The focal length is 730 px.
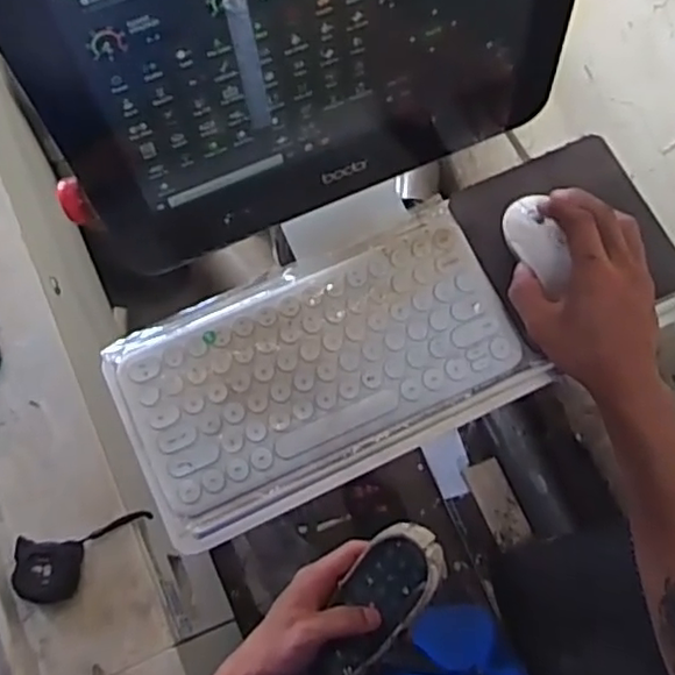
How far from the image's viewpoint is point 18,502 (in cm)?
84.4

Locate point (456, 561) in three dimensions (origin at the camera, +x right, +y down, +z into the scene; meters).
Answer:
(0.258, 0.484, 1.589)

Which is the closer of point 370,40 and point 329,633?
point 370,40

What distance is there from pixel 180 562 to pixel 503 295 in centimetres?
69.8

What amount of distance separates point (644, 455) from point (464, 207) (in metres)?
0.242

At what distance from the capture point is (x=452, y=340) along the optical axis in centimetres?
56.0

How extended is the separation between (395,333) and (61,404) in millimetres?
504

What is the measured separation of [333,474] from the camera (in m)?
0.540

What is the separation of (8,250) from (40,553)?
40.1cm

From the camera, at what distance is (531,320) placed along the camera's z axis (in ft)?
1.788

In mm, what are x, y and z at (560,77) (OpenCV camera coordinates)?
(329, -384, 1089)

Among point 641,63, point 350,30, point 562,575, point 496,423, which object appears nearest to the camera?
point 350,30

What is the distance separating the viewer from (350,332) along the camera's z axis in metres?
0.557

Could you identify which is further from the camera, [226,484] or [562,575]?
[562,575]

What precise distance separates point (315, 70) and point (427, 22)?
0.072m

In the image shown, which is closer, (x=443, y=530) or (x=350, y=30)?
(x=350, y=30)

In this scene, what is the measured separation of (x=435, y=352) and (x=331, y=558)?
18.1 cm

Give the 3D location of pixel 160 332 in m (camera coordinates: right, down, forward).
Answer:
(-0.135, -0.004, 0.554)

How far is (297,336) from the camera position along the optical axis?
1.818 feet

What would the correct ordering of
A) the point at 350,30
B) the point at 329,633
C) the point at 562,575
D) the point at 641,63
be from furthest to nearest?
the point at 562,575 > the point at 641,63 > the point at 329,633 > the point at 350,30

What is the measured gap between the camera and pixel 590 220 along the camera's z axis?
1.732 feet

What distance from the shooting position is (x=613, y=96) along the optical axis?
0.996 m

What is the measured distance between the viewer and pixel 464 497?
1.640 m
